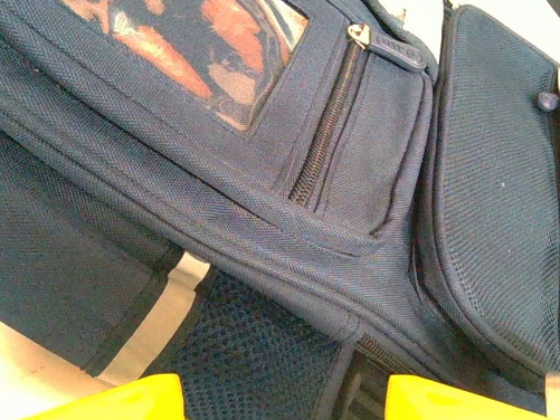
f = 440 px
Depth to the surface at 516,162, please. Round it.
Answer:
Somewhere near 24 centimetres.
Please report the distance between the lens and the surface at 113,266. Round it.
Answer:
Estimated at 13 centimetres.
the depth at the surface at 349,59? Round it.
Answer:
The camera is 19 centimetres from the surface at 349,59.
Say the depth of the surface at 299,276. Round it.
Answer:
That's 14 centimetres.
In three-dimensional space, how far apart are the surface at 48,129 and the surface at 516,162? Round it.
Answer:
Best guess: 23 centimetres.
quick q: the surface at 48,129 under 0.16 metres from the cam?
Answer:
Yes
